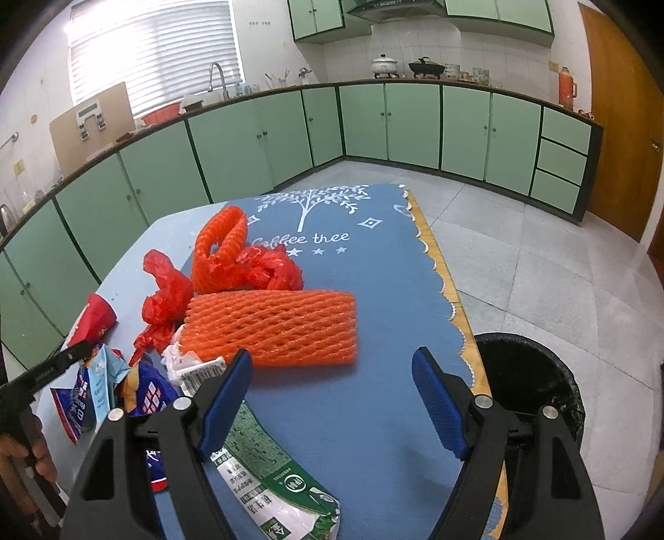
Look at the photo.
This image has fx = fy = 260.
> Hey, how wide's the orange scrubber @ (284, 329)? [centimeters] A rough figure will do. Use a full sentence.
From the image, the width of the orange scrubber @ (284, 329) is estimated at 5 centimeters.
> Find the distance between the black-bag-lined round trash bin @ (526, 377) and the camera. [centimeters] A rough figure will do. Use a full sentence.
The black-bag-lined round trash bin @ (526, 377) lies at roughly 38 centimeters from the camera.
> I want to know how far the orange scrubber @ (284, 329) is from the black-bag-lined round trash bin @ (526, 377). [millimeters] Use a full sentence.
The real-world distance between the orange scrubber @ (284, 329) and the black-bag-lined round trash bin @ (526, 377) is approximately 501 millimeters.
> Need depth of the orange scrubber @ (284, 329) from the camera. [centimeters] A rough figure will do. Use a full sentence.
From the lens, the orange scrubber @ (284, 329) is about 17 centimeters away.
